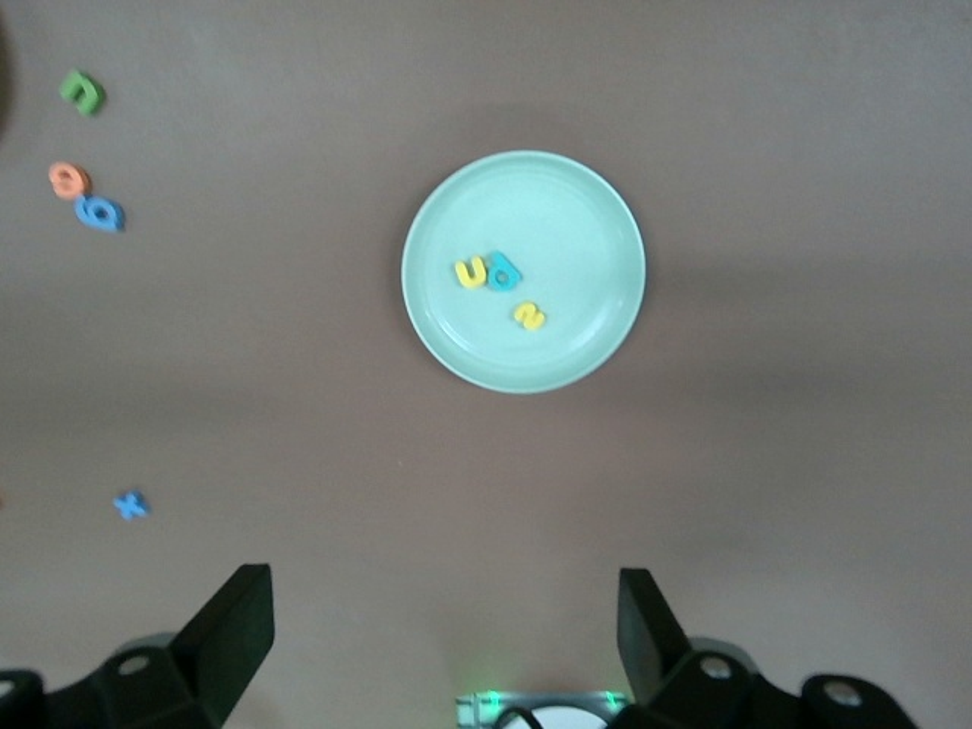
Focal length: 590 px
[request] Estimate the camera's range to the green plate. Roughly is fine. Don't use digits.
[reply] fifty-one centimetres
[request] Hey, how wide's the green plate? Roughly is fine. Don't use digits.
[reply] twenty centimetres
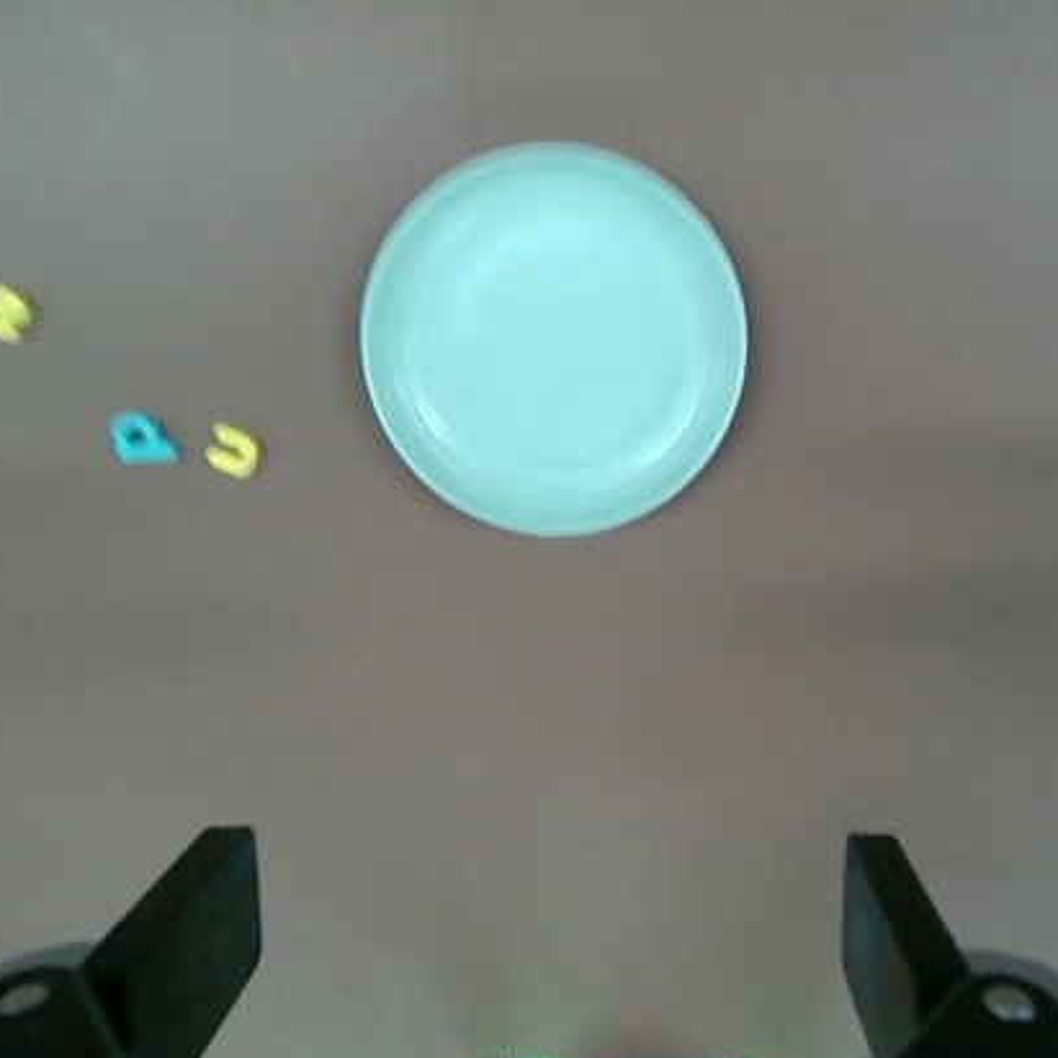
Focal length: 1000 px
[request] Estimate the camera's range to the green plate. Roughly is fine. Don't use digits.
[reply] fifty-three centimetres
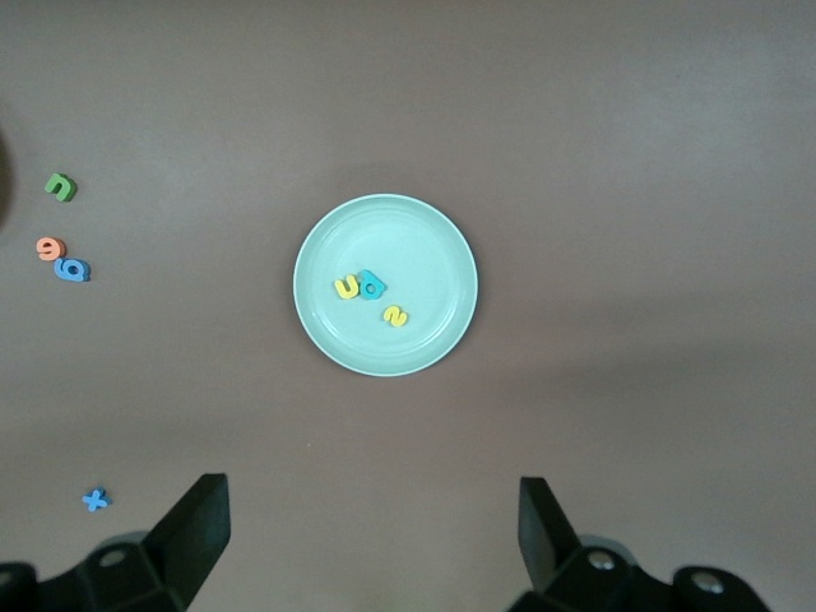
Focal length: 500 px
[request] Estimate the camera's range to the green plate. Roughly is fine. Don't use digits.
[reply] fifty-five centimetres
